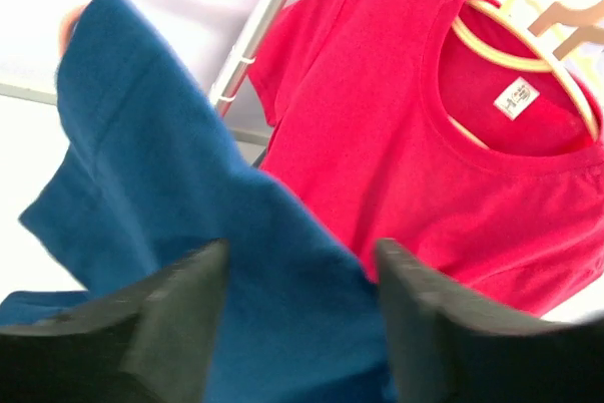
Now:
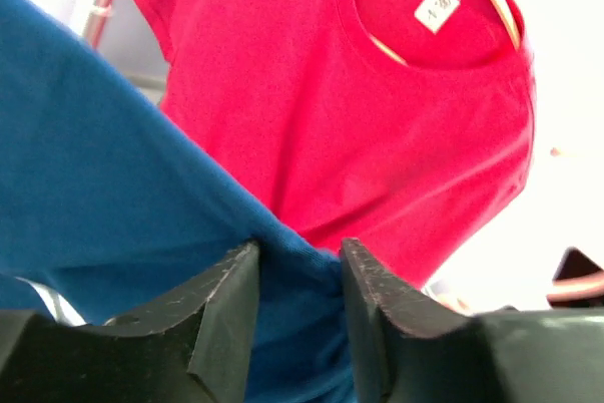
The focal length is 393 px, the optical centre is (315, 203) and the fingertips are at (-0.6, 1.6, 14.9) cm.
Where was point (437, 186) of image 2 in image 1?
[510, 261]
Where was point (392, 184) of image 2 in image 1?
[466, 254]
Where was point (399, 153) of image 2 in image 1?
[473, 226]
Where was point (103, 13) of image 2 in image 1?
[229, 101]
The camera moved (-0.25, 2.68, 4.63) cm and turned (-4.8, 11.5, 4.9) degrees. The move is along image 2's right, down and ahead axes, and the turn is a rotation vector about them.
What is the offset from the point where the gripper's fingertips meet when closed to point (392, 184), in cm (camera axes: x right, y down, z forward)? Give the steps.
Match in image 1: (466, 254)
Lens distortion: small
With the camera's turn undone = (466, 254) rotated by (4.8, -11.5, -4.9) degrees = (382, 210)
Disparity in y = 210 − 184 = 26 px
Pixels from centre = 210 − 203 = 7 px
Depth = (focal length × move down − pixels from centre × move ahead) ÷ disparity = (393 × 2.68 − 7 × 4.63) ÷ 26 = (1053.24 − 32.41) ÷ 26 = 1020.83 ÷ 26 = 39.3 cm
Right of the camera = (x − centre x) × depth ÷ focal length = (392 − 315) × 39.3 ÷ 393 = 7.7 cm
Down from the camera = (y − centre y) × depth ÷ focal length = (184 − 203) × 39.3 ÷ 393 = -1.9 cm
Offset = (right, down, depth) − fingertips = (7.7, -1.9, 39.3) − (-0.6, 1.6, 14.9) = (8.3, -3.5, 24.4) cm
Between the fingers? no
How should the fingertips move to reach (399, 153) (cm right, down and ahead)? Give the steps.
Match in image 1: (473, 226)
Lens distortion: small
With the camera's turn undone = (473, 226) rotated by (4.8, -11.5, -4.9) degrees = (387, 183)
Disparity in y = 183 − 153 = 30 px
Pixels from centre = 183 − 203 = -20 px
Depth = (focal length × move down − pixels from centre × move ahead) ÷ disparity = (393 × 2.68 − (-20) × 4.63) ÷ 30 = (1053.24 − (-92.6)) ÷ 30 = 1145.84 ÷ 30 = 38.2 cm
Right of the camera = (x − centre x) × depth ÷ focal length = (399 − 315) × 38.2 ÷ 393 = 8.2 cm
Down from the camera = (y − centre y) × depth ÷ focal length = (153 − 203) × 38.2 ÷ 393 = -4.9 cm
Offset = (right, down, depth) − fingertips = (8.2, -4.9, 38.2) − (-0.6, 1.6, 14.9) = (8.8, -6.5, 23.3) cm
Between the fingers? no
